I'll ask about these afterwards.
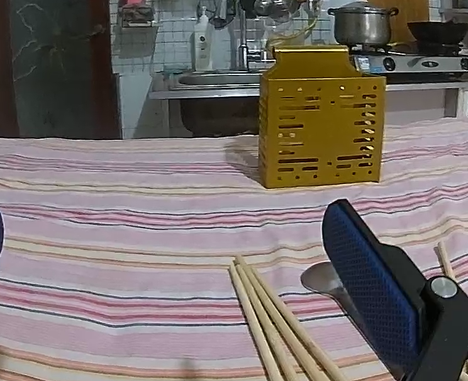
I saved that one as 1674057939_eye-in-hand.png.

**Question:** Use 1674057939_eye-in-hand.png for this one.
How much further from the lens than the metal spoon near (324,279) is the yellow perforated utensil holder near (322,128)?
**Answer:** Roughly 154 mm.

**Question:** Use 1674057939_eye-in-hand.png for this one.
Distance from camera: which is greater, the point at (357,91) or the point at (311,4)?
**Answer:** The point at (311,4).

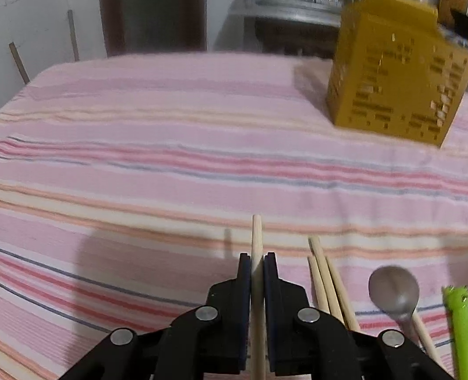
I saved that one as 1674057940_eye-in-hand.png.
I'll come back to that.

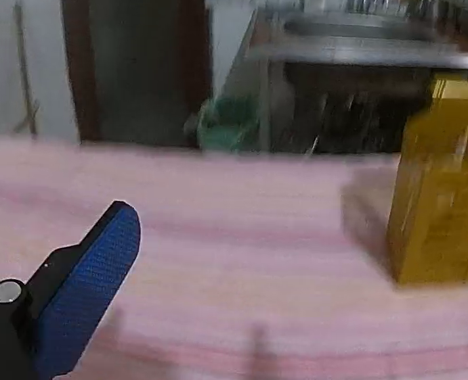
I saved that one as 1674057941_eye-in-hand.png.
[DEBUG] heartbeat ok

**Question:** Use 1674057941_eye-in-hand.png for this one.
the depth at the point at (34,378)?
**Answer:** Roughly 59 mm.

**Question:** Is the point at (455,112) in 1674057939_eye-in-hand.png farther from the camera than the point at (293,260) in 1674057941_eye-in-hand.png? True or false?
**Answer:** True.

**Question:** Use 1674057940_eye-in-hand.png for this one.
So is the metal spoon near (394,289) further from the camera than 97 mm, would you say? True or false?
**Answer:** True.

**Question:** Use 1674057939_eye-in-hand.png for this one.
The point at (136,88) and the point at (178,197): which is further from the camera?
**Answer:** The point at (136,88).

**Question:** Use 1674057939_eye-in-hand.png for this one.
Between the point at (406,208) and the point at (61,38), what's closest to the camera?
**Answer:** The point at (406,208).

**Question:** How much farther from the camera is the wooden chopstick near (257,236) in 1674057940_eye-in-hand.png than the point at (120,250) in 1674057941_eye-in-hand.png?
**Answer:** 25 mm.

